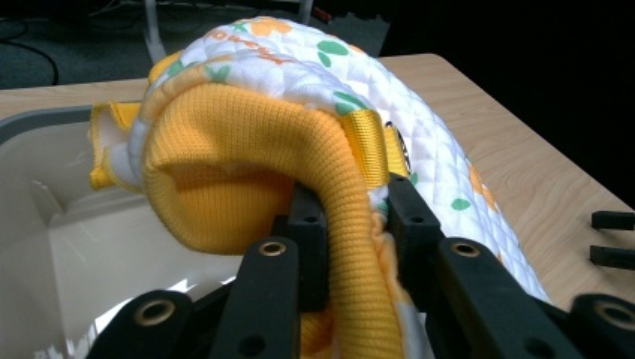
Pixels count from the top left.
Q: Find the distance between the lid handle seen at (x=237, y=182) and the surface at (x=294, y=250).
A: I'd need a view that shows the lid handle, and this one doesn't.
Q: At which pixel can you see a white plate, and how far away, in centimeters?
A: This photo doesn't show any white plate.
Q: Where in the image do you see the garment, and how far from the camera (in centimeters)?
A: (x=300, y=150), 8.6 cm
